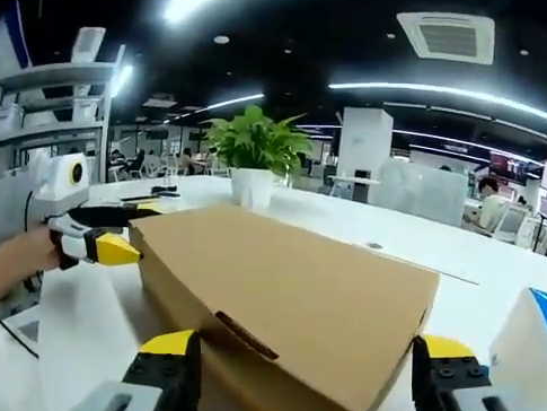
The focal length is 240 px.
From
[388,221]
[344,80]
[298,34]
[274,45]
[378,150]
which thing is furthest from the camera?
[378,150]

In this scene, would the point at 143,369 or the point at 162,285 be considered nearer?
the point at 143,369

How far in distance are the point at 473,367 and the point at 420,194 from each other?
1.11 m

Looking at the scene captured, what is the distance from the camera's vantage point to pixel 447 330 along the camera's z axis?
0.20 m

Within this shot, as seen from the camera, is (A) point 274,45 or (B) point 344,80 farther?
(B) point 344,80

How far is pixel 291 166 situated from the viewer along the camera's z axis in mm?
773

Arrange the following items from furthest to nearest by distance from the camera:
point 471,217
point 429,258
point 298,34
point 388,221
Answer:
point 298,34 > point 471,217 > point 388,221 > point 429,258

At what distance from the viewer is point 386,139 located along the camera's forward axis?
197.68 inches

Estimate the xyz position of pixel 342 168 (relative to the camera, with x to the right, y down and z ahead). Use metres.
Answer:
(1.595, -0.882, 5.375)

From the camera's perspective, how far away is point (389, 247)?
1.588ft

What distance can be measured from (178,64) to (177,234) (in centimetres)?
426.8

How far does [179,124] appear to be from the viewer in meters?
5.37

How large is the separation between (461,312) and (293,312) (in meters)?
0.30

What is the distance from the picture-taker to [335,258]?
0.553 ft

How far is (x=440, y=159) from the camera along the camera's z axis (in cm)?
445.7

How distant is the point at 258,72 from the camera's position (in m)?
3.73

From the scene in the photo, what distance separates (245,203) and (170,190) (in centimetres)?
43.0

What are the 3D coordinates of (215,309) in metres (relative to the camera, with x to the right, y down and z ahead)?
(-0.030, 0.051, 0.108)

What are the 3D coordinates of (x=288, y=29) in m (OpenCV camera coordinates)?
(0.107, -2.201, 2.361)

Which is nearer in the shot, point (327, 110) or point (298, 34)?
point (298, 34)

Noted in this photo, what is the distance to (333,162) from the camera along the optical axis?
213.77 inches

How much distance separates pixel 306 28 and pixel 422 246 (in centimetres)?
286.9

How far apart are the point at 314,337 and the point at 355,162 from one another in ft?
18.35
